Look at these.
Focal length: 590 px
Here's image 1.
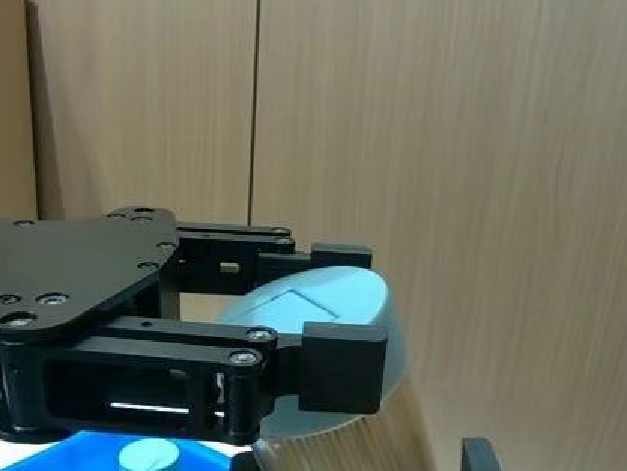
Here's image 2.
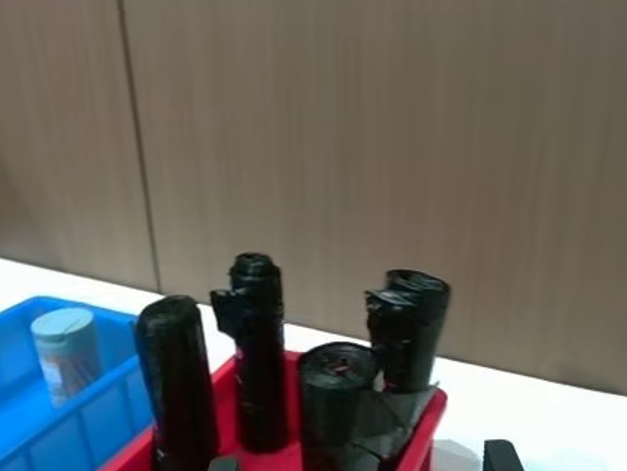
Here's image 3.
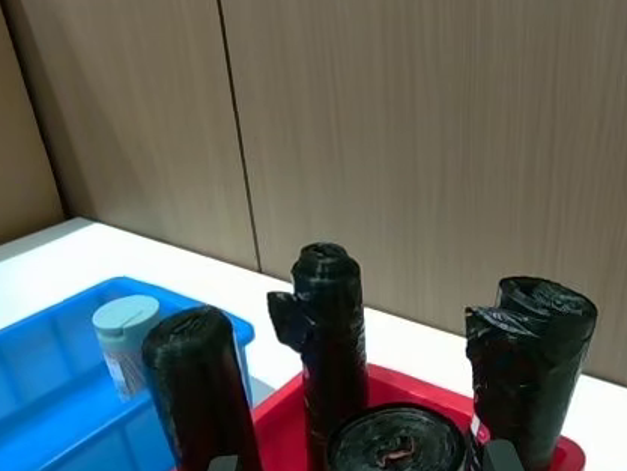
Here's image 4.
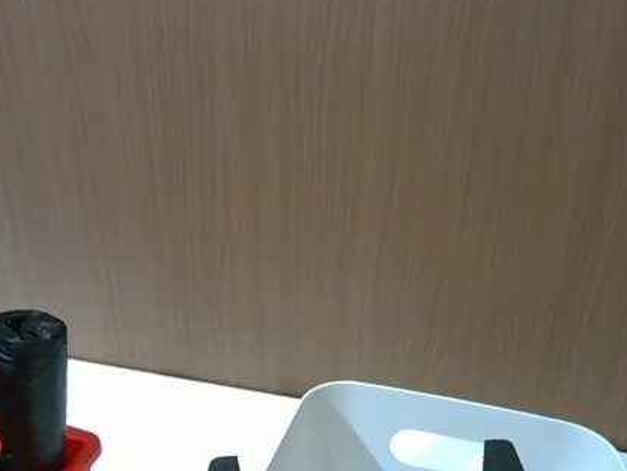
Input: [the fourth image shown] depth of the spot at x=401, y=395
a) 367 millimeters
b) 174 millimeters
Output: a)
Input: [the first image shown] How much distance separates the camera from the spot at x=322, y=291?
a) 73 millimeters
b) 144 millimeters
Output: b)
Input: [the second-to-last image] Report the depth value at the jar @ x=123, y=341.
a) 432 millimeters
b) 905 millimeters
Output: a)
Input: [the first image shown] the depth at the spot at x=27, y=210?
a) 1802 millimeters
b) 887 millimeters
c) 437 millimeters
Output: b)
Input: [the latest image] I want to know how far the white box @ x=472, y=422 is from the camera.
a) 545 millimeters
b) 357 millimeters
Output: b)
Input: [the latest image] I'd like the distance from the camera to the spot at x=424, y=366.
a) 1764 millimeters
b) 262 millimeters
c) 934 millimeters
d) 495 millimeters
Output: d)
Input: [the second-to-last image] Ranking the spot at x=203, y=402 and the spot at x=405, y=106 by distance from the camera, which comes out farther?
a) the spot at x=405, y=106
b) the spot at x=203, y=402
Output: a)
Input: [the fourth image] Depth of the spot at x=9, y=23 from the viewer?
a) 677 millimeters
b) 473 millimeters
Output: b)
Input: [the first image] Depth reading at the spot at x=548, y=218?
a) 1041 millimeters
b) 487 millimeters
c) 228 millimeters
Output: b)
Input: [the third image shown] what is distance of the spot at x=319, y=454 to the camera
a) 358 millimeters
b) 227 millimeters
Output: a)
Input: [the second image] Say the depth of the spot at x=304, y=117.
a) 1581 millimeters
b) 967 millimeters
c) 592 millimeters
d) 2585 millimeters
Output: c)
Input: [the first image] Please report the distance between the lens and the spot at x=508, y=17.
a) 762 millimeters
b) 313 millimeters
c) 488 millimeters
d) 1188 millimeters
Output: c)
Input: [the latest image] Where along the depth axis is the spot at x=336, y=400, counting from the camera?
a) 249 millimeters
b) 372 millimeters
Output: b)
